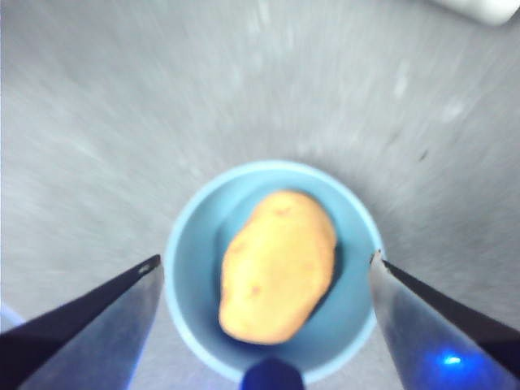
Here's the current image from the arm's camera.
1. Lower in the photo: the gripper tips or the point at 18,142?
the gripper tips
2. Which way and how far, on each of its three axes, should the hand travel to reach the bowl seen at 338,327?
4.2cm right, 7.9cm down, 5.7cm forward
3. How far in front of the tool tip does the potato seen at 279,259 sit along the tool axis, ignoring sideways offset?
6.1cm
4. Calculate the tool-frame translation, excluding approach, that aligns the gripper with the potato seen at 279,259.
0.7cm right, 3.5cm down
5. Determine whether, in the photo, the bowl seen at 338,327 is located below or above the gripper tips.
below
